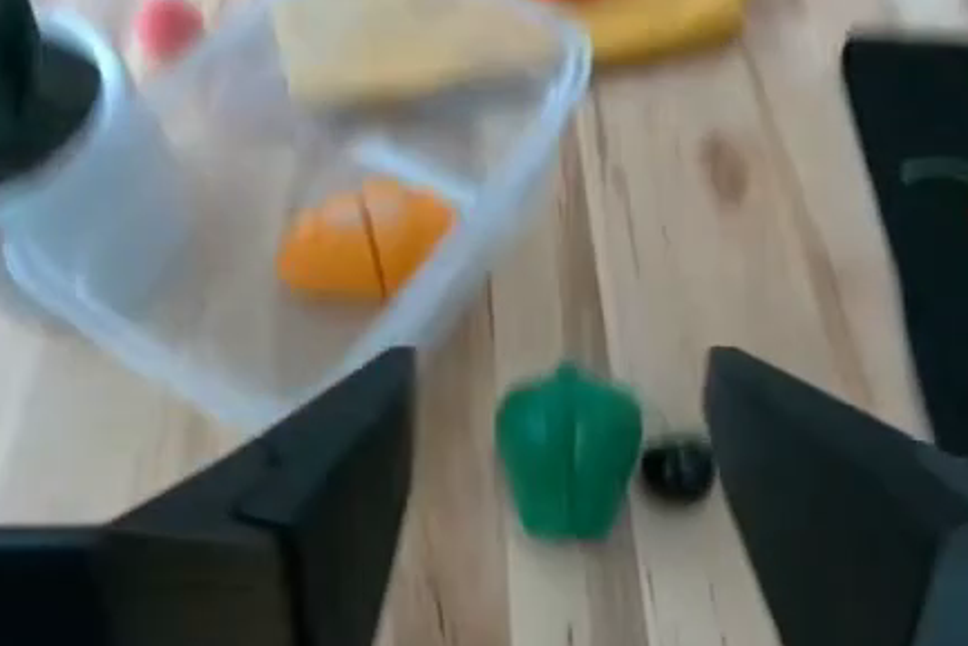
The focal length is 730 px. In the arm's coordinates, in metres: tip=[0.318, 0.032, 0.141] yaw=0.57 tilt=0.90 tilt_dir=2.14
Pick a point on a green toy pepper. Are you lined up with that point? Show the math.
Green toy pepper: pixel (566, 419)
Where the gripper would land, going straight down: (539, 566)
Offset right in the image ≈ 0.008 m
Offset up in the image ≈ 0.037 m
Image right, in the arm's axes = (cos(yaw), sin(yaw)) = (cos(0.57), sin(0.57)) = (0.842, 0.540)
Image up, in the arm's axes = (-sin(yaw), cos(yaw)) = (-0.540, 0.842)
Move = offset right × image right + offset up × image up = 0.008 × (0.842, 0.540) + 0.037 × (-0.540, 0.842) = (-0.013, 0.035) m
New position = tip + move = (0.318, 0.032) + (-0.013, 0.035) = (0.305, 0.067) m
Distance to move = √((-0.013)² + 0.035²) = 0.037 m
Lined up (within 0.02 m)? 0.037 ≥ 0.02, so no
